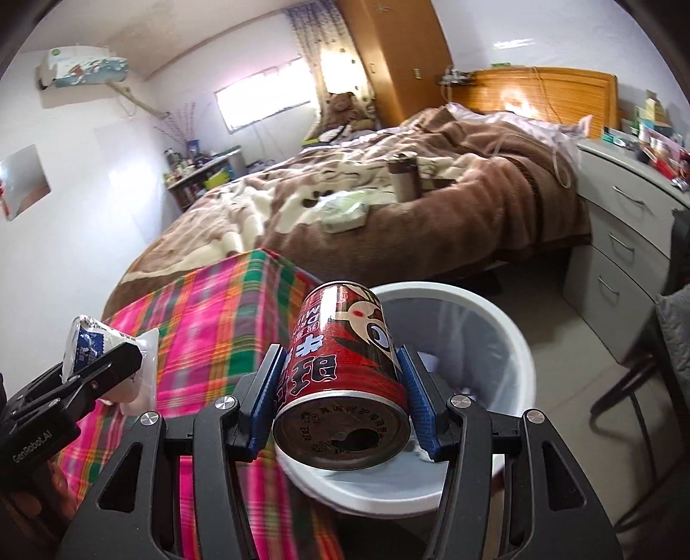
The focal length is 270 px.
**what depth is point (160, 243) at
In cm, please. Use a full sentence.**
From the viewpoint of this photo, point (160, 243) is 90 cm away.

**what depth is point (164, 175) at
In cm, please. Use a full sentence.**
From the viewpoint of this photo, point (164, 175) is 196 cm away.

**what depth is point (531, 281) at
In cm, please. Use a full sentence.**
From the viewpoint of this photo, point (531, 281) is 83 cm away.

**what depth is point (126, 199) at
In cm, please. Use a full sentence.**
From the viewpoint of this photo, point (126, 199) is 146 cm away.

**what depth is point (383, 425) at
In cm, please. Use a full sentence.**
From the viewpoint of this photo, point (383, 425) is 8 cm away.

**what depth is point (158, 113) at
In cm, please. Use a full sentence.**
From the viewpoint of this photo, point (158, 113) is 180 cm away.

